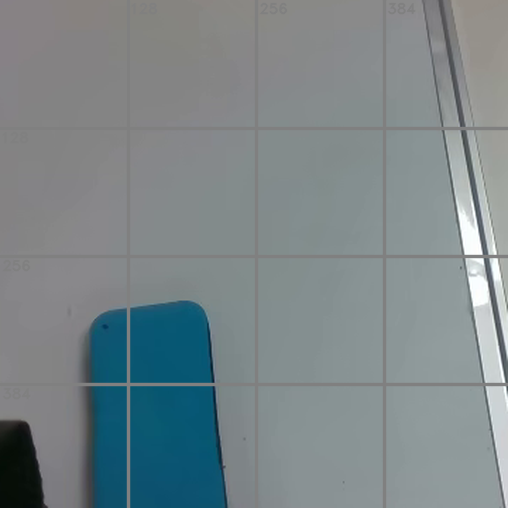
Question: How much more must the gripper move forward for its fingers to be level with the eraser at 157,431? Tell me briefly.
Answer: Around 23 cm forward.

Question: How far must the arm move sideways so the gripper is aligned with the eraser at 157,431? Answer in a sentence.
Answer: My estimate is 10 cm to the left.

